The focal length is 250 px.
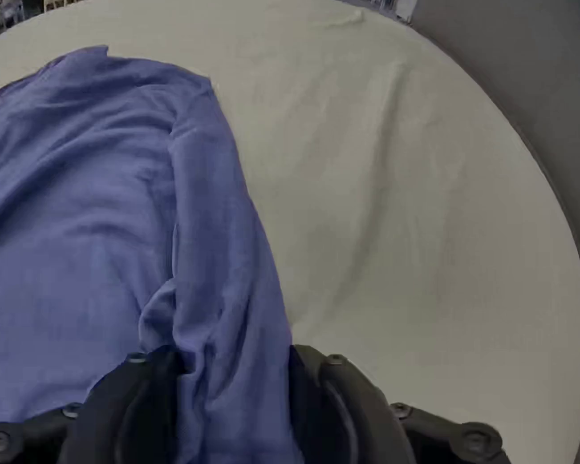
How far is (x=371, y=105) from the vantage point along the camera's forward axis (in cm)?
23.6

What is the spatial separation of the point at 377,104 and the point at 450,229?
14.9cm

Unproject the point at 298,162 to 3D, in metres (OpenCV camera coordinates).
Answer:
(0.007, -0.047, 0.169)

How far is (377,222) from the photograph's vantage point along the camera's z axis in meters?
0.158

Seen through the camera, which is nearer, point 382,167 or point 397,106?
point 382,167

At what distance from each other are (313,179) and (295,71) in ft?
0.526

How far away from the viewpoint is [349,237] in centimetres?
14.8

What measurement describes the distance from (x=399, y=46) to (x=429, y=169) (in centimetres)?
43.8

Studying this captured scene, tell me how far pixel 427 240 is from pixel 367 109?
0.470 ft

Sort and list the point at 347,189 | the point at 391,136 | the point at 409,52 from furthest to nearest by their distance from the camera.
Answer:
1. the point at 409,52
2. the point at 391,136
3. the point at 347,189

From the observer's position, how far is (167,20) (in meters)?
0.300

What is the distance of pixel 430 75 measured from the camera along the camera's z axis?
374 millimetres

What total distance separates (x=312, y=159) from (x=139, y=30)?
37.4cm

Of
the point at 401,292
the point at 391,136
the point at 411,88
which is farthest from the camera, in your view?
the point at 411,88

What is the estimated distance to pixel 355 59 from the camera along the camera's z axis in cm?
30.6

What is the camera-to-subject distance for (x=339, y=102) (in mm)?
223

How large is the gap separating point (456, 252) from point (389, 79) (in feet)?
0.832

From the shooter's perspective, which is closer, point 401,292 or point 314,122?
point 401,292

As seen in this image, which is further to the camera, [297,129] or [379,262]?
[297,129]

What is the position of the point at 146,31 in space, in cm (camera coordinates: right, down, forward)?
(-20.0, -31.7, 26.5)

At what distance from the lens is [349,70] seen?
10.84 inches

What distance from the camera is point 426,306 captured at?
137mm

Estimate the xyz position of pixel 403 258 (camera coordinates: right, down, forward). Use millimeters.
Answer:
(71, 16, 149)
